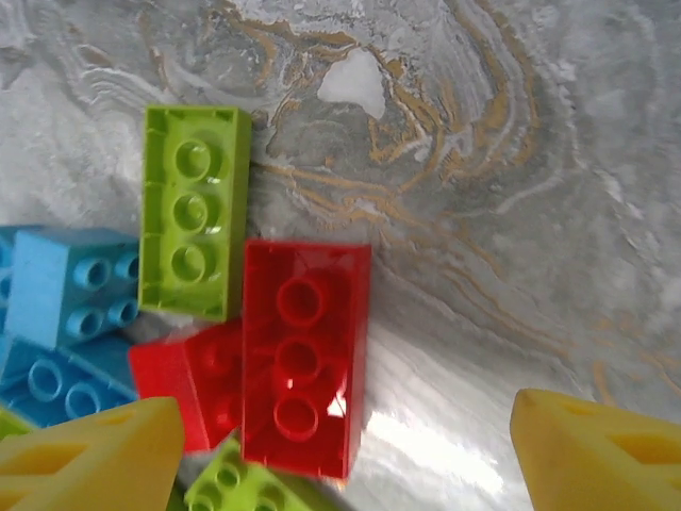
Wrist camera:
You're trying to reach the upside-down red brick at (303, 357). Move left or right?
Answer:
Left.
Estimate how much forward motion is left before the fingertips draw level with the upside-down red brick at (303, 357). Roughly is fine.
Answer:
23 mm.
